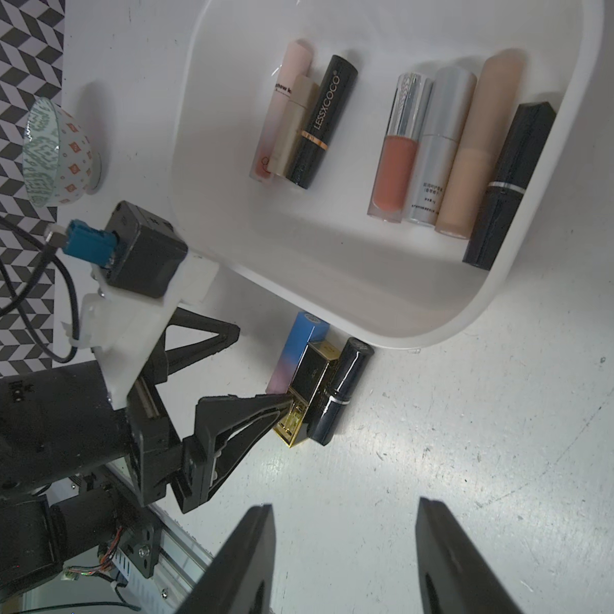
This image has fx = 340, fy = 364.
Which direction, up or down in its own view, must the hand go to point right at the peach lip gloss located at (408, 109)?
Up.

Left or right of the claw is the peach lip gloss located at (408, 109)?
Right.

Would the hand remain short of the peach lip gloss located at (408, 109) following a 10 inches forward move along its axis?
No.

